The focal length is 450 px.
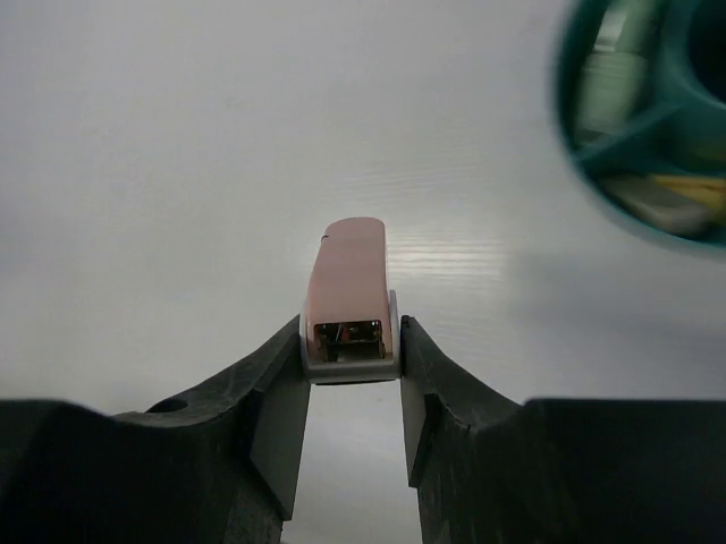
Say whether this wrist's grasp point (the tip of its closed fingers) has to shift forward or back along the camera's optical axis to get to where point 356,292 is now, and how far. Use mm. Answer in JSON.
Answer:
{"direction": "back", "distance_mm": 26}

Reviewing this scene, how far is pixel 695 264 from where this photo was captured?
0.246 metres

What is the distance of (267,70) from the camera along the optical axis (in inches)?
15.25

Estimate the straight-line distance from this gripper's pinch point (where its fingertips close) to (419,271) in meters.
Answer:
0.176

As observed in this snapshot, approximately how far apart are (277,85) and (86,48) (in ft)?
0.978

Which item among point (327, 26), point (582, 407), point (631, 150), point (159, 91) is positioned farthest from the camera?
point (159, 91)

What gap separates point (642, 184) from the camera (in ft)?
0.758

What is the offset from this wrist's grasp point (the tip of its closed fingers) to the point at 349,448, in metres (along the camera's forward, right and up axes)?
(-0.104, 0.004, 0.001)

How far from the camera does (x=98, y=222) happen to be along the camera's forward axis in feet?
1.625

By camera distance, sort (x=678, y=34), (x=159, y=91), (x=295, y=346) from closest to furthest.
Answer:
(x=295, y=346) < (x=678, y=34) < (x=159, y=91)

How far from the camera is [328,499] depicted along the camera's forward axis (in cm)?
7.1

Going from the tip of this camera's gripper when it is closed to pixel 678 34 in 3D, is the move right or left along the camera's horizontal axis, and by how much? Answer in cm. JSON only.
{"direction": "right", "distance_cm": 11.4}

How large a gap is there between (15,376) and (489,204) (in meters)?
0.633

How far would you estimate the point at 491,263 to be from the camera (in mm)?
297

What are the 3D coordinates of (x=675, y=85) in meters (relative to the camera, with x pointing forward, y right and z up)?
(0.156, 0.107, 0.065)

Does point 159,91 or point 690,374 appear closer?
point 690,374

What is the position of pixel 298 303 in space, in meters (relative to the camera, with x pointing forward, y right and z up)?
(0.368, -0.061, -0.028)

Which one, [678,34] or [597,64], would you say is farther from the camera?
[597,64]

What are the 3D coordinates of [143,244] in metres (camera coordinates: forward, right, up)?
(0.459, -0.238, 0.025)

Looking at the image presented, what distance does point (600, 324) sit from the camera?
10.50 inches

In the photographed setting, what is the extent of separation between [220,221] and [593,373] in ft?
1.072

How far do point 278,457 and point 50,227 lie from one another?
24.71 inches

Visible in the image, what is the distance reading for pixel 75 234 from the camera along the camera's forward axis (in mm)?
514

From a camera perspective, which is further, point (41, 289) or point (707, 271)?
point (41, 289)

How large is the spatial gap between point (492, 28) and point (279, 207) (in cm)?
21.1

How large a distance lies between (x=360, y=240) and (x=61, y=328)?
53.3cm

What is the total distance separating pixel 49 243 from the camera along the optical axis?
539 mm
